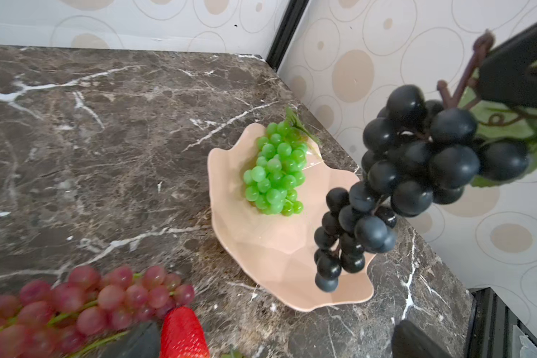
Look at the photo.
In a straight line, how far is the fruit bowl at (268, 242) from the fingertips? -> approximately 0.233 metres
